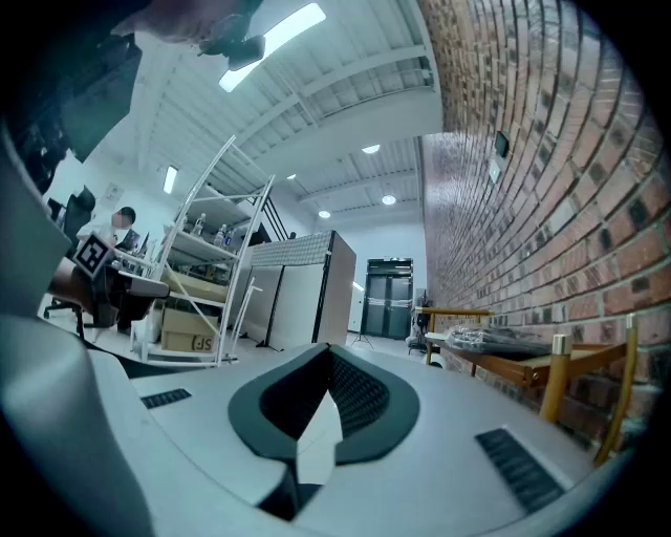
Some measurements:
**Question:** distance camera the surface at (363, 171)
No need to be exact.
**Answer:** 5.6 m

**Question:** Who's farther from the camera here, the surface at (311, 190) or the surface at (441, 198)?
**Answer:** the surface at (311, 190)

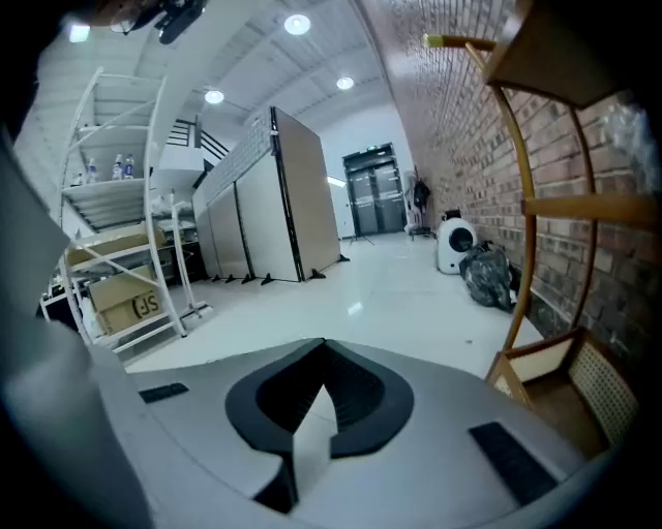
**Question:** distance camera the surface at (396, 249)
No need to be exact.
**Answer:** 2.3 m

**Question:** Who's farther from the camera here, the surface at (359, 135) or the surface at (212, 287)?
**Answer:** the surface at (359, 135)

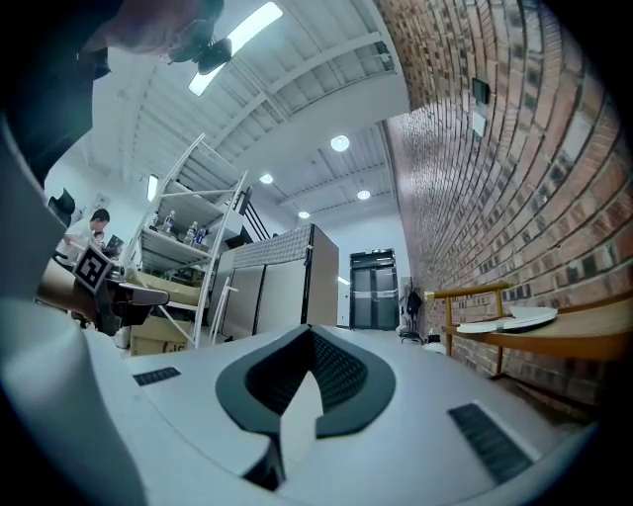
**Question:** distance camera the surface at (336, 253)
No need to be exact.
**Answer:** 2.5 m

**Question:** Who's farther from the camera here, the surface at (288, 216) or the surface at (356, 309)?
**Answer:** the surface at (288, 216)

